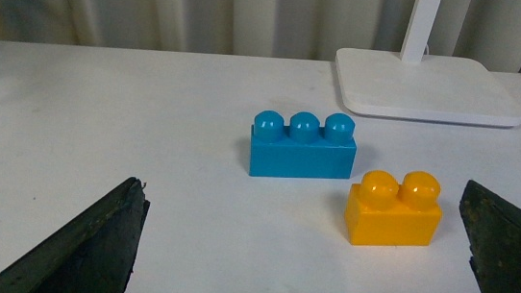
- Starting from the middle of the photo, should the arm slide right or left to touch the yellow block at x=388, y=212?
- right
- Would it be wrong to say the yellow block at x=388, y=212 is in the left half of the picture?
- yes
